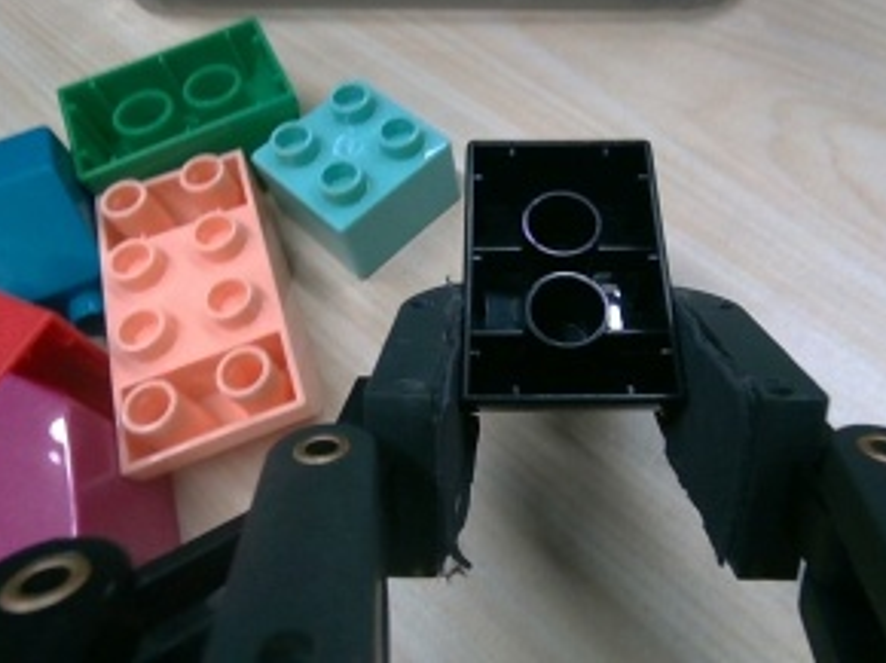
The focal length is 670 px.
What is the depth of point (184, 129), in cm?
15.1
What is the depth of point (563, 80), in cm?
17.7
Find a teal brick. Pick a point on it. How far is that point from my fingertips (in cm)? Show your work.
Where the fingertips would meet: at (561, 334), depth ≈ 11.2 cm
Teal brick: at (355, 166), depth ≈ 13.5 cm
Ahead = object depth − fingertip depth = 13.5 − 11.2 = 2.3 cm
Right of the fingertips ≈ -4.0 cm
Down from the fingertips ≈ -3.3 cm
Total distance = √(ahead² + right² + down²) = √(2.3² + (-4.0)² + (-3.3)²) = 5.7 cm
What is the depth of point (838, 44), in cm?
17.9
